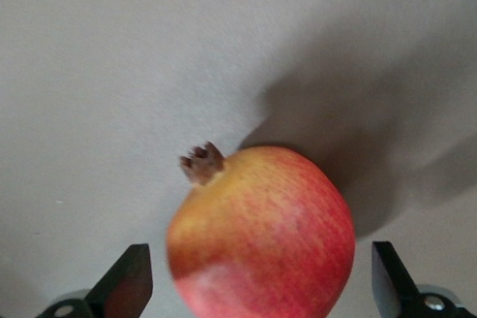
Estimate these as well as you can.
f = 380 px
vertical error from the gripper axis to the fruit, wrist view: 0.022 meters up
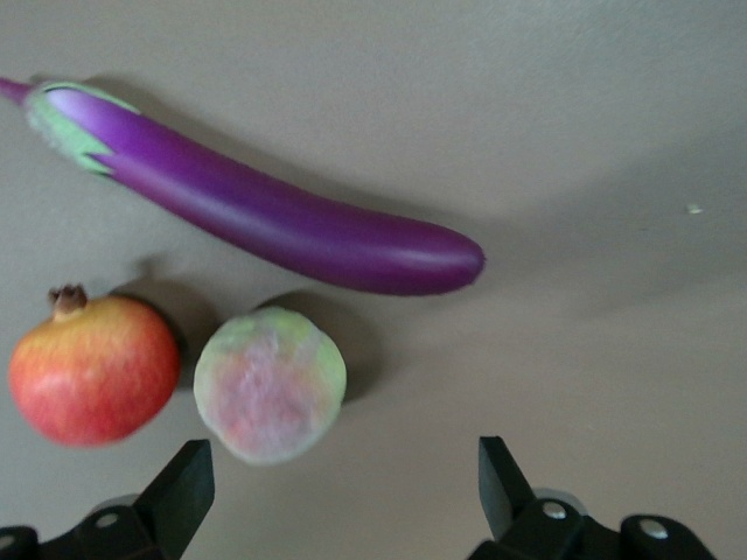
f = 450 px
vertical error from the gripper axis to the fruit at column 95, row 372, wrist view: 0.011 meters up
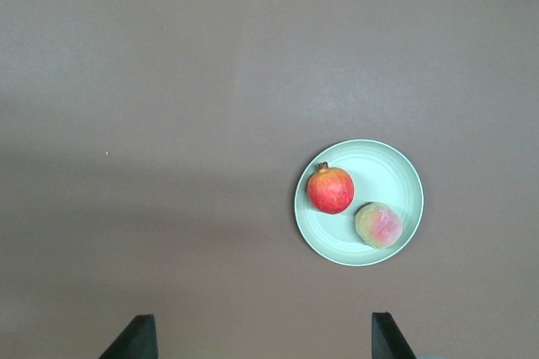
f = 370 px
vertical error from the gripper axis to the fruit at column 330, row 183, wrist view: 0.018 meters up
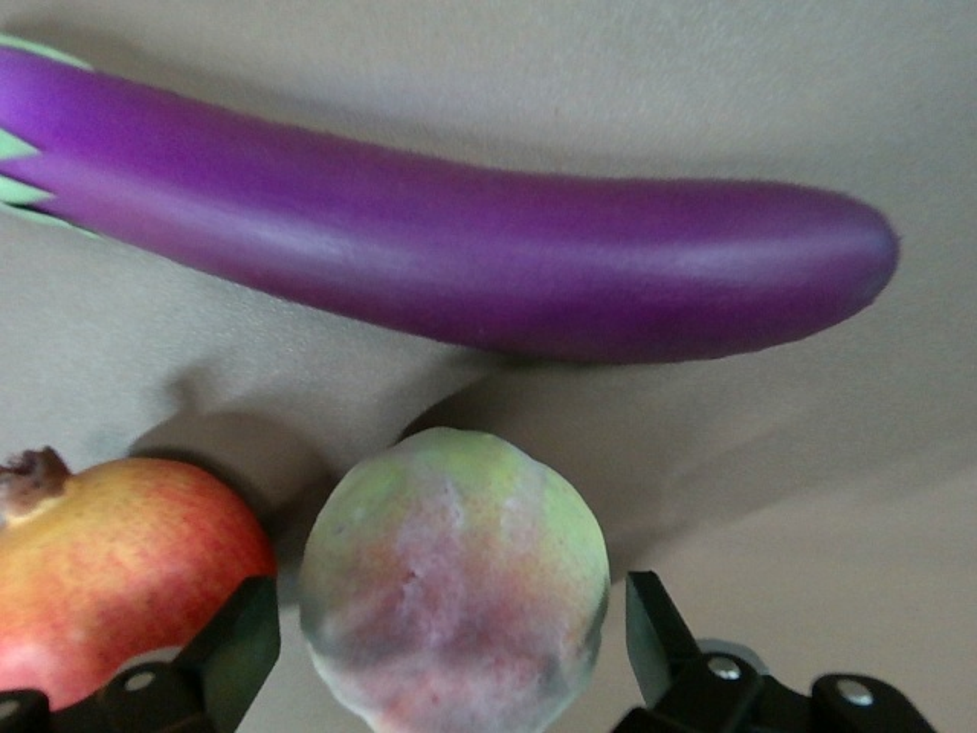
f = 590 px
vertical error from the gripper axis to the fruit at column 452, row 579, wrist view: 0.020 meters up
